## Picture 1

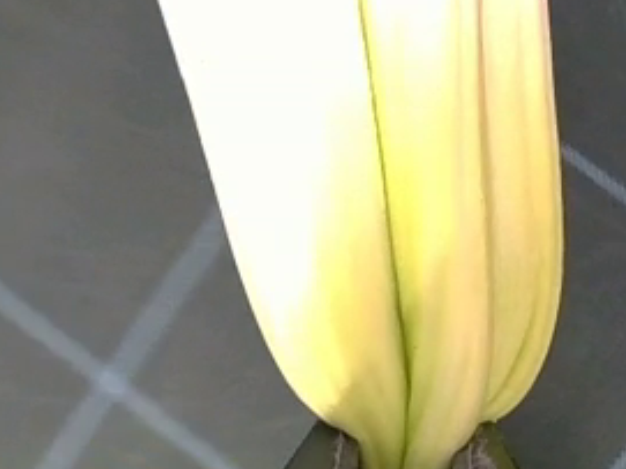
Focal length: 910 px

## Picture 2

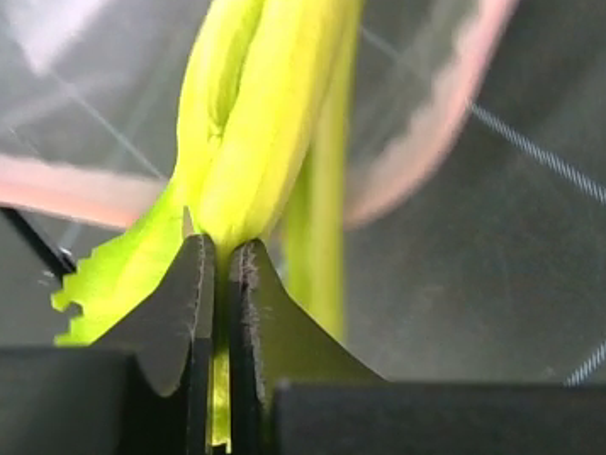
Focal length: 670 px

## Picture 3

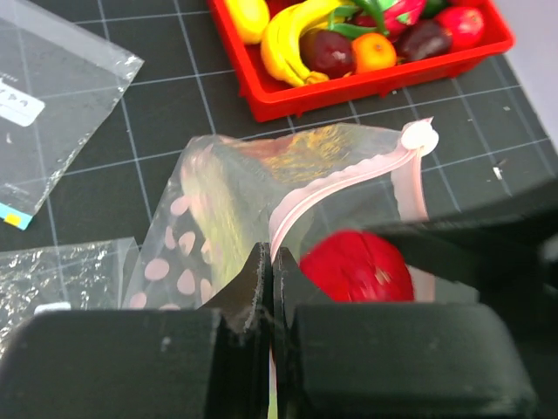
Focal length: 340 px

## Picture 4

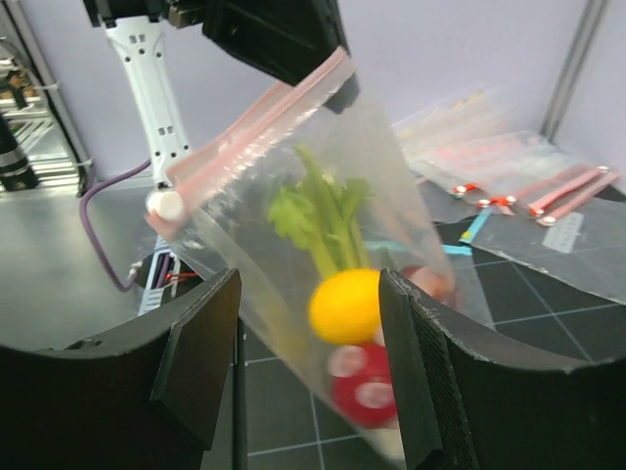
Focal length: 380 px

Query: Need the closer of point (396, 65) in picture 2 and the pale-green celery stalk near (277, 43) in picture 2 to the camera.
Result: The pale-green celery stalk near (277, 43) in picture 2 is nearer.
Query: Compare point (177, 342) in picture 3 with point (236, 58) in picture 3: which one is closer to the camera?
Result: Point (177, 342) in picture 3 is closest.
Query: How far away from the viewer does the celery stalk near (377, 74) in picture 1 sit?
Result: That's 11.6 centimeters.
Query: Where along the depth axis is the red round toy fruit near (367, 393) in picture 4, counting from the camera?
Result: I'd estimate 27.6 centimeters.
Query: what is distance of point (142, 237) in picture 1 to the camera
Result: 22.4 centimeters or so.
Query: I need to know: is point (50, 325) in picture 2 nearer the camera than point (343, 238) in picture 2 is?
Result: No
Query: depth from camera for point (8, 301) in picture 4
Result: Estimated at 53.7 centimeters.
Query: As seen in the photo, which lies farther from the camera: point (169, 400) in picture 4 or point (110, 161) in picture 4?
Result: Looks like point (110, 161) in picture 4.
